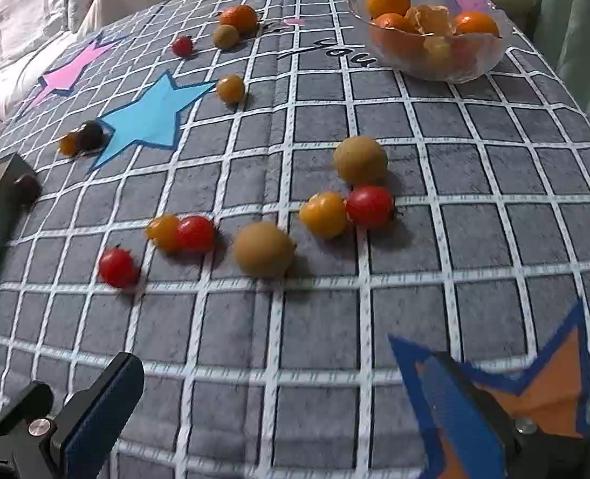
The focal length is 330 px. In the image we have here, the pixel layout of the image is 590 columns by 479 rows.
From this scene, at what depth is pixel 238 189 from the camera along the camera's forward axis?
184 mm

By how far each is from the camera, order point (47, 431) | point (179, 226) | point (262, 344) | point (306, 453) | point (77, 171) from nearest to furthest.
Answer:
point (47, 431)
point (306, 453)
point (262, 344)
point (179, 226)
point (77, 171)

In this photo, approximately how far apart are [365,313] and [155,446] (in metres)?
0.114

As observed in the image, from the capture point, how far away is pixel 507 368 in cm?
11.3

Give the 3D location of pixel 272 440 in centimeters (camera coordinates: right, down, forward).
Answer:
(-0.9, 8.1, 11.7)

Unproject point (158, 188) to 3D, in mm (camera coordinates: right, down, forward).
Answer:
(-87, -34, 199)

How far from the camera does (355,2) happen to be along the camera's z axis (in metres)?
0.209

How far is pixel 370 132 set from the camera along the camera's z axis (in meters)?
0.191

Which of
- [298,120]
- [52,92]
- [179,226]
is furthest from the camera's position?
[52,92]

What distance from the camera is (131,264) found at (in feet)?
0.531

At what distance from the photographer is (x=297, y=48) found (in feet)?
0.845

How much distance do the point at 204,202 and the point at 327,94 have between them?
0.373 feet

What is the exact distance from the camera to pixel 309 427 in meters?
0.118

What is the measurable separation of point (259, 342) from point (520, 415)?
0.398 feet

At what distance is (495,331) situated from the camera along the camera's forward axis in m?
0.123

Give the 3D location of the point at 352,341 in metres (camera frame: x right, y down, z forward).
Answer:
(0.024, 0.043, 0.133)

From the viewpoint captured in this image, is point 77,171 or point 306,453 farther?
point 77,171

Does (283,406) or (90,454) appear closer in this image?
(90,454)

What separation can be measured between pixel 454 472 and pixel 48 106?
55.1 cm

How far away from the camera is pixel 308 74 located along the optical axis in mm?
232

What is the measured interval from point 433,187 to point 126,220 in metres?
0.183

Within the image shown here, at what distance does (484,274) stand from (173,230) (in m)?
0.155
